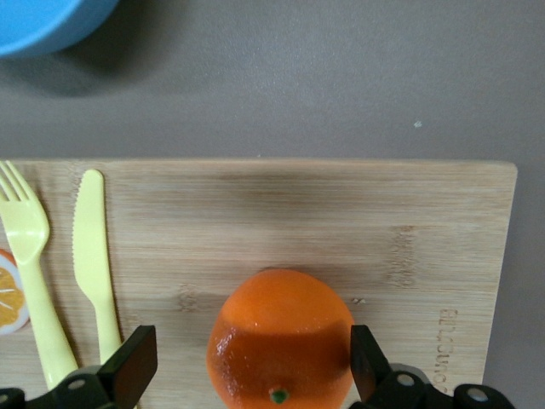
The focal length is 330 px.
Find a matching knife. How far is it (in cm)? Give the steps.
Pixel: (94, 260)
Opposite edges: (73, 269), (109, 265)
Apparent size = √((109 - 73)² + (269 - 265)²) = 36 px
True size ≈ 2.2 cm
Distance = focal length × true size / apparent size = 330 × 2.2 / 36 = 20.2 cm
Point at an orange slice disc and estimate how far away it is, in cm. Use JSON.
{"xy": [10, 290], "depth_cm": 19.7}
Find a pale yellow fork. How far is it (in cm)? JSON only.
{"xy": [33, 273], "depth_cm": 19.0}
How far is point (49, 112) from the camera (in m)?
0.187
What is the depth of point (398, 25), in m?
0.169
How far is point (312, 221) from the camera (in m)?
0.182
